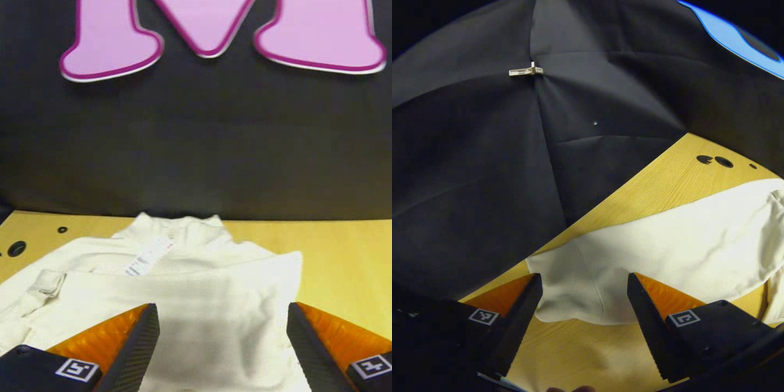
hey which is further back, the garment near 203,320 or the surface at 335,374
Answer:
the garment near 203,320
Of the two, the surface at 93,83 and the surface at 283,265, which one is farther back?
Answer:
the surface at 283,265
How far is the surface at 374,70 from where the picture was taken? Round it.
Answer:
8 inches
